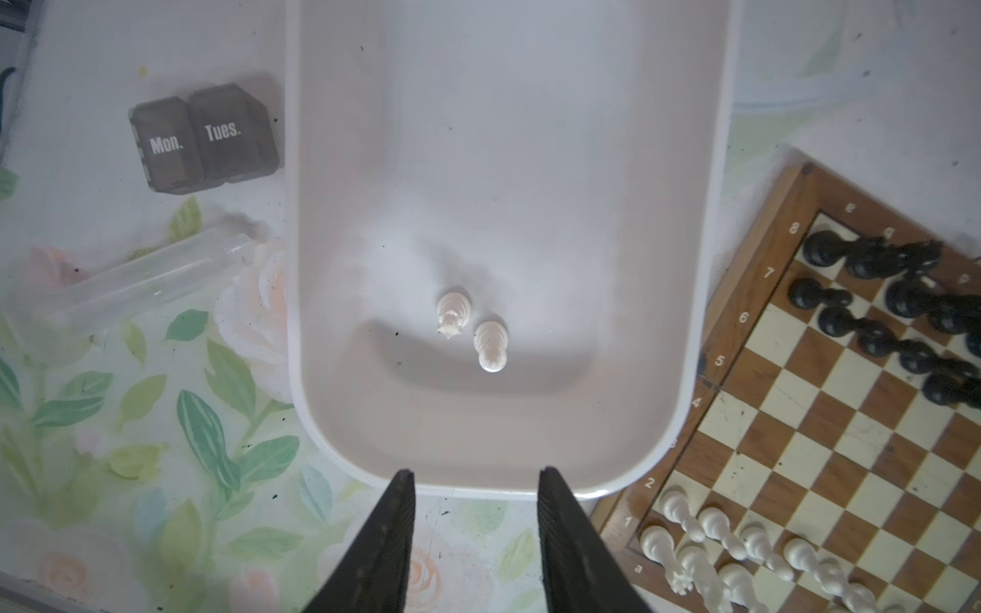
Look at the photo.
Q1. Is the horizontal gap from the white chessman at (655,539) to the left edge bigger than half the image width?
(A) yes
(B) no
A1. (A)

Q2. Viewed in portrait after a clockwise quarter-turn, does the white chessman lie toward the bottom or top?
(A) bottom
(B) top
A2. (A)

